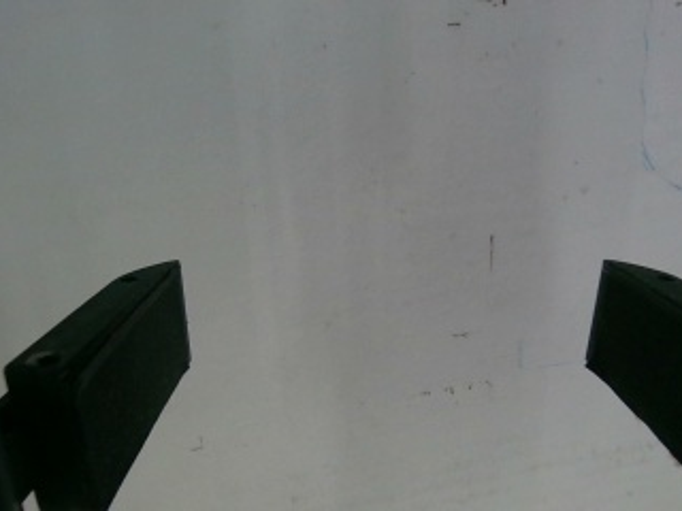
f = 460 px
**i need the depth for point (538, 69)**
It's about 0.175 m away.

**Does the gap between the lens and point (282, 47) exceed 0.08 m? Yes or no?**
yes

**Guess how far point (143, 248) is from the lens.**
Somewhere near 0.183 m.

